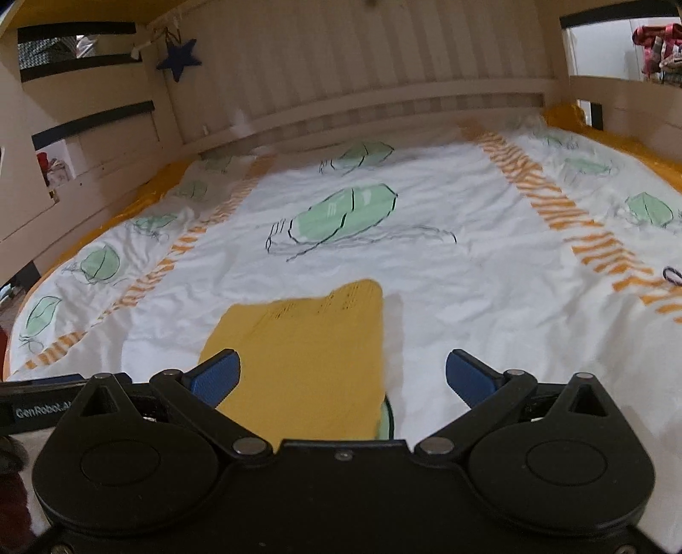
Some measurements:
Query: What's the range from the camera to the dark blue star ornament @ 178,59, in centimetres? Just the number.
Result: 112.6
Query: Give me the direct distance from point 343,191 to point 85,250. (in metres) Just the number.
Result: 0.750
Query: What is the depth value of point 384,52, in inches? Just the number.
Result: 43.8
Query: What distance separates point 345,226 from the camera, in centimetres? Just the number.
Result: 62.3
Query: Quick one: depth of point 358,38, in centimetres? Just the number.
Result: 108.6
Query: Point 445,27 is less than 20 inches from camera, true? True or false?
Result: False.
